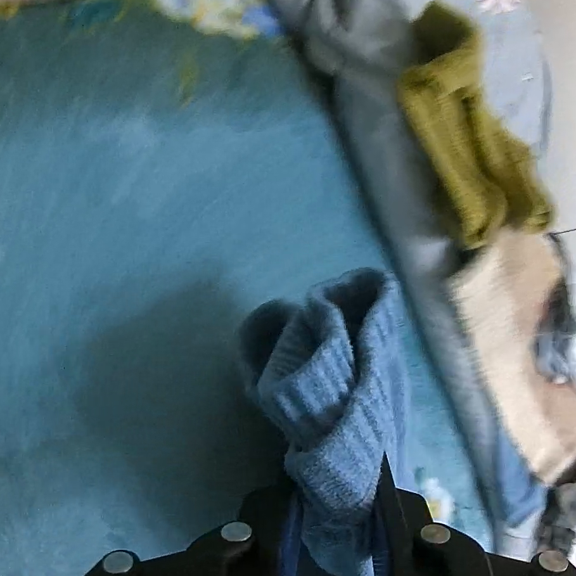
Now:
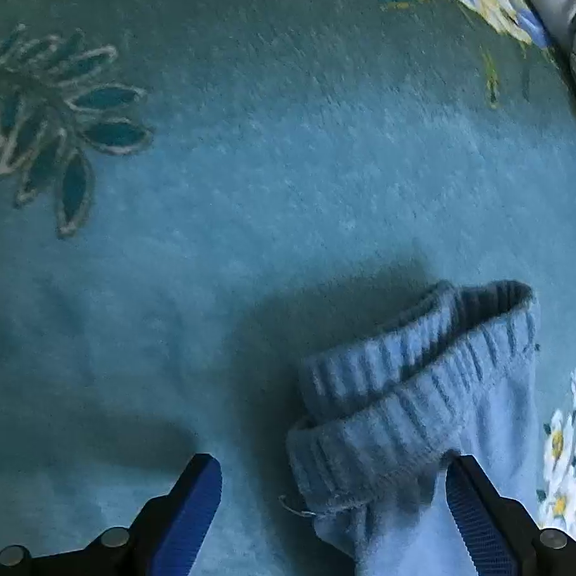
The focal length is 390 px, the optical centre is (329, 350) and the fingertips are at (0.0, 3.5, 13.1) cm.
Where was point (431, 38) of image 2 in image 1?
[117, 53]
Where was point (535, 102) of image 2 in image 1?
[248, 90]
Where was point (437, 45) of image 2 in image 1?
[122, 59]
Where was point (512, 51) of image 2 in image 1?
[224, 46]
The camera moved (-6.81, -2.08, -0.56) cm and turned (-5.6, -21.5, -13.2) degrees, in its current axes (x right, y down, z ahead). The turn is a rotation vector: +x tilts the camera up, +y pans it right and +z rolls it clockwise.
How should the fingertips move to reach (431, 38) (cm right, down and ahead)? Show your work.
Match in image 1: (117, 53)
Lens distortion: too large to triangulate
Estimated depth ≈ 14.1 cm
Right of the camera ≈ 5.0 cm
Down from the camera ≈ -15.4 cm
Offset = (right, down, depth) - fingertips = (5.0, -15.4, 14.1) - (0.0, 3.5, 13.1) = (5.0, -18.9, 1.0) cm
If I closed now, would that point be between the fingertips? no
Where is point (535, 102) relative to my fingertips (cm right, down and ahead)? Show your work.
Match in image 1: (248, 90)
Lens distortion: too large to triangulate
Estimated depth ≈ 18.1 cm
Right of the camera ≈ 12.8 cm
Down from the camera ≈ -15.5 cm
Offset = (right, down, depth) - fingertips = (12.8, -15.5, 18.1) - (0.0, 3.5, 13.1) = (12.8, -19.0, 5.0) cm
If I closed now, would that point be between the fingertips? no
